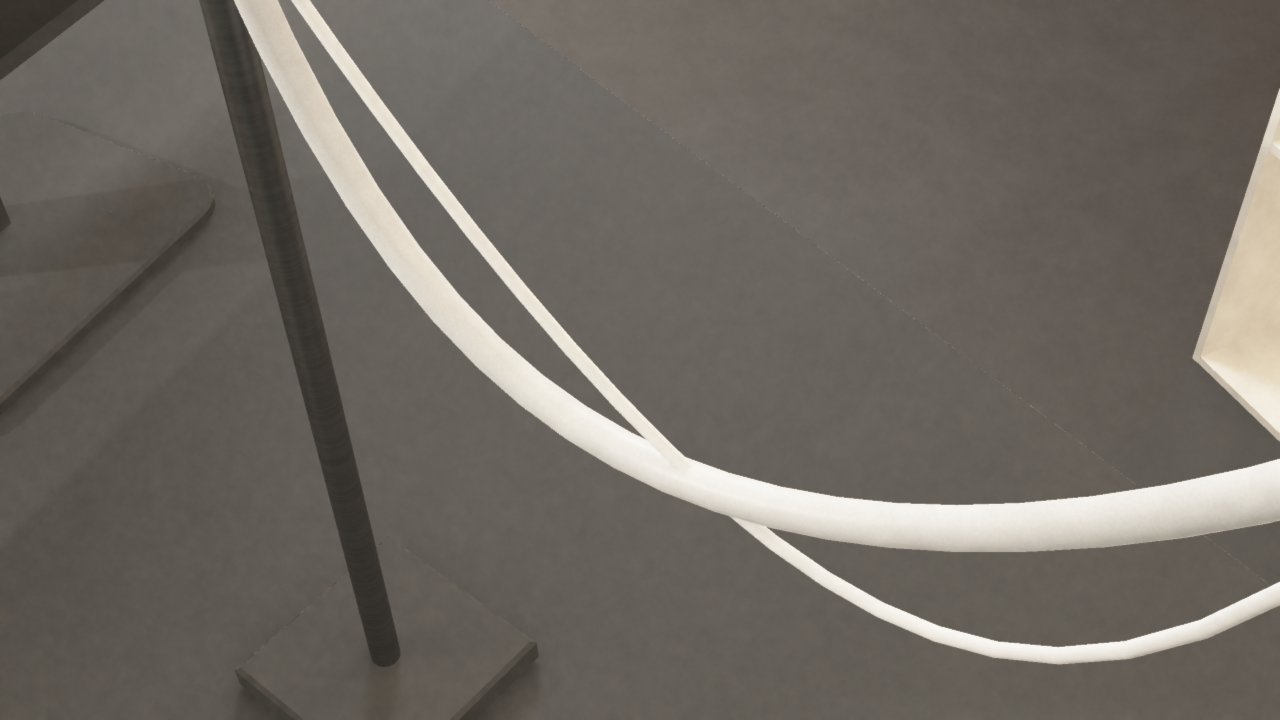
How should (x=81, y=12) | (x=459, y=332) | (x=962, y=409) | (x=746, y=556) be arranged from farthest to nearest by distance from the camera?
(x=81, y=12) > (x=962, y=409) > (x=746, y=556) > (x=459, y=332)

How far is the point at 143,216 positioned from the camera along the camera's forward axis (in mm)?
931

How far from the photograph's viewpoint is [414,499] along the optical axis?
31.56 inches

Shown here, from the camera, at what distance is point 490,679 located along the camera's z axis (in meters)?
0.715

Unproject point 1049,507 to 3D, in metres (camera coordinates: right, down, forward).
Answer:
(0.089, 0.032, 0.362)

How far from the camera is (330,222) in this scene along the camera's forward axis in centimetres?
93.8

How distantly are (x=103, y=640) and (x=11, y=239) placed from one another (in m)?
0.279

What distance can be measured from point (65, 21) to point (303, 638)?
386mm

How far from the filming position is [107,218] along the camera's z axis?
0.930 meters

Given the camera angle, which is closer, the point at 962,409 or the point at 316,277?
the point at 962,409

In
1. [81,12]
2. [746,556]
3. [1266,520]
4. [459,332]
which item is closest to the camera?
[1266,520]

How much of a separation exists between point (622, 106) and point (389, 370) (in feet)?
0.804

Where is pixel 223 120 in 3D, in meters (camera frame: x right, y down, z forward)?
(-0.252, -0.145, 1.003)

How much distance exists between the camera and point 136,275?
90.0cm

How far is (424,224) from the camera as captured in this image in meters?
0.935

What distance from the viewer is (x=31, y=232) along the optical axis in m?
0.924

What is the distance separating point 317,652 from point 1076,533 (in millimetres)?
449

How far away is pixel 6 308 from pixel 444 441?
10.09 inches

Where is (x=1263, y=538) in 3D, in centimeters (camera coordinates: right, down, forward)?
(59.3, 17.0, 157.6)

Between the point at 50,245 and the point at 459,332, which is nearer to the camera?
the point at 459,332

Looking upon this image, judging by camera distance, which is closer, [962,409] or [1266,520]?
[1266,520]

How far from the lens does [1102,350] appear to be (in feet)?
5.727

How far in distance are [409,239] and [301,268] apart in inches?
2.84
